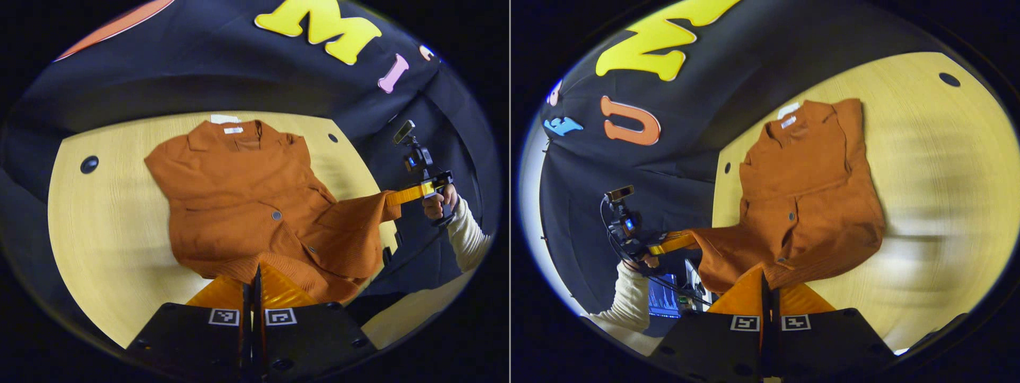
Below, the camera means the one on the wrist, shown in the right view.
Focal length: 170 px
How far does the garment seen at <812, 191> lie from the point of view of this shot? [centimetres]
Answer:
33.3 centimetres
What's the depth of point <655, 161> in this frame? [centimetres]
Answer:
79.5 centimetres
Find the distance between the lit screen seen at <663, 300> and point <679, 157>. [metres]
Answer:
1.105 metres
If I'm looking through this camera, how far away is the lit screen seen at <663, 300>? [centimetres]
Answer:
81.5 centimetres
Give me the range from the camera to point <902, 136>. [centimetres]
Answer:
20.9 centimetres
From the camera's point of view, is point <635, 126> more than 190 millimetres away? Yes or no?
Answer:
yes
